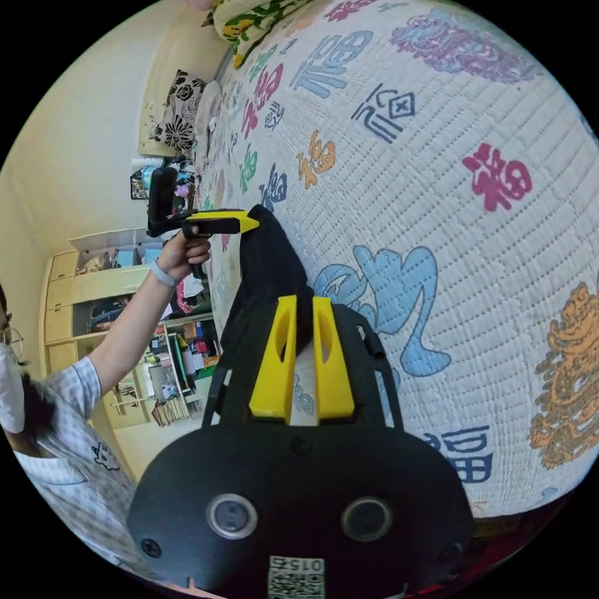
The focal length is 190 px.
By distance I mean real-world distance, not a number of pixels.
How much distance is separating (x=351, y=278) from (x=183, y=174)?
1.34 m

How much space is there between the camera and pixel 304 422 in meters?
0.22

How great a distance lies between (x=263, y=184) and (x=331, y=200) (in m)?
0.13

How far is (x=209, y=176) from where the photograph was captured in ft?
1.88

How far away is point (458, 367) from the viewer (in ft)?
0.25

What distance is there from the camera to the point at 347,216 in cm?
12.5

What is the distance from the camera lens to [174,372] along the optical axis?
136.3cm

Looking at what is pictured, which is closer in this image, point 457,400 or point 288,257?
point 457,400

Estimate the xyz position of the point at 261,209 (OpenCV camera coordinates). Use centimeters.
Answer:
(-4.8, -11.2, 21.5)

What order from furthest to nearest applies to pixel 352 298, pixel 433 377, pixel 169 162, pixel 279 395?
1. pixel 169 162
2. pixel 352 298
3. pixel 433 377
4. pixel 279 395

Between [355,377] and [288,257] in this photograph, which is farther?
[288,257]

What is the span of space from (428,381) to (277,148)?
0.880 ft

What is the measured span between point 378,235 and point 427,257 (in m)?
0.03

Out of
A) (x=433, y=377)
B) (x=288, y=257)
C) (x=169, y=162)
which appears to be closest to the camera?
(x=433, y=377)

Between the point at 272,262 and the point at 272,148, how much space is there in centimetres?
14.7

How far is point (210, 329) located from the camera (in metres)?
1.76

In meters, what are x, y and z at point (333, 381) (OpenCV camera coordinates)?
(0.013, 0.032, 0.068)

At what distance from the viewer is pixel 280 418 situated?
0.06m

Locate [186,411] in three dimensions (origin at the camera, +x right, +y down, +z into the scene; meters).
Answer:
(-1.011, 0.981, 1.303)

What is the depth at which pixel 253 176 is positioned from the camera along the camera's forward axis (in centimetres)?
23.3

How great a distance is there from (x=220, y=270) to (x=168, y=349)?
4.721 feet

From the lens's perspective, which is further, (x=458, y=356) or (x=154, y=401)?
(x=154, y=401)

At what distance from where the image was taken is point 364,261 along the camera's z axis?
11.9cm
